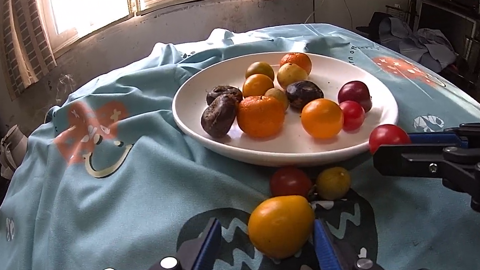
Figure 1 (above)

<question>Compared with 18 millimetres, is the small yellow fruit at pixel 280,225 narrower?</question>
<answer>Nope.</answer>
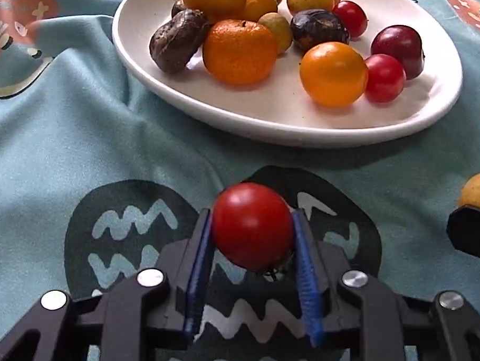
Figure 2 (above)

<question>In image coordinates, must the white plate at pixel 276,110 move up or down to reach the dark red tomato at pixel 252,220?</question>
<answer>down</answer>
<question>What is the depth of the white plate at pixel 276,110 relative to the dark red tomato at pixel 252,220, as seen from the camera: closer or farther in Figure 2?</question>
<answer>farther</answer>
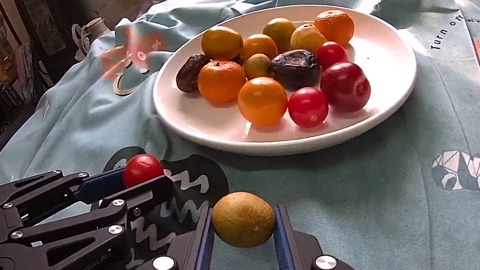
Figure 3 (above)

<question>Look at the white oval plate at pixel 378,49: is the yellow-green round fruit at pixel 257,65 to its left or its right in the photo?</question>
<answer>left</answer>
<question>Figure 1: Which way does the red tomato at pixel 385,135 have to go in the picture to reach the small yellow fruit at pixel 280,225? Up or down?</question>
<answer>down</answer>
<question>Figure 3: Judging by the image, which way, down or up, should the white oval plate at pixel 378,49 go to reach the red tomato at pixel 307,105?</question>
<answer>down</answer>
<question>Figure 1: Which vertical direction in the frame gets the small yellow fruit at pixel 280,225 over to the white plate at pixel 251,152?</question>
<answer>up</answer>
